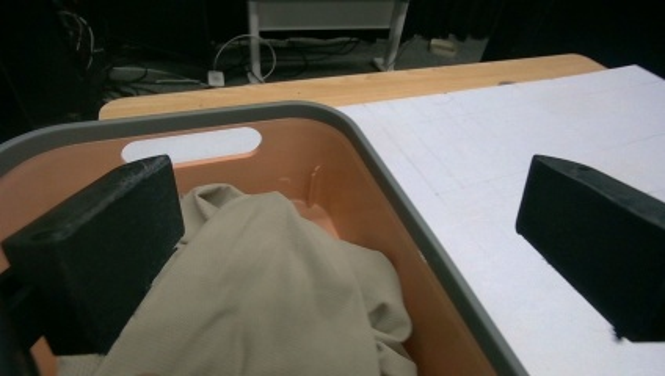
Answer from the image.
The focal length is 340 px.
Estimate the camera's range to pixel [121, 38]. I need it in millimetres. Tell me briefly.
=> From the viewpoint of this photo, pixel [121, 38] is 1394 mm away.
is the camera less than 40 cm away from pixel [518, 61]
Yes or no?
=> No
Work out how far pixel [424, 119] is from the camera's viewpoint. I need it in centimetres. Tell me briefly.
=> From where the picture was taken, pixel [424, 119] is about 38.9 cm away.
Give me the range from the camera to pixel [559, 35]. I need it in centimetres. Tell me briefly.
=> Pixel [559, 35] lies at roughly 124.2 cm from the camera.
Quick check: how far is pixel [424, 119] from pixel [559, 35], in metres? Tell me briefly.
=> Taking depth into account, pixel [424, 119] and pixel [559, 35] are 1.223 m apart.
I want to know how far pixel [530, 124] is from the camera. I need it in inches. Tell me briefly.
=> The estimated depth of pixel [530, 124] from the camera is 16.1 in.
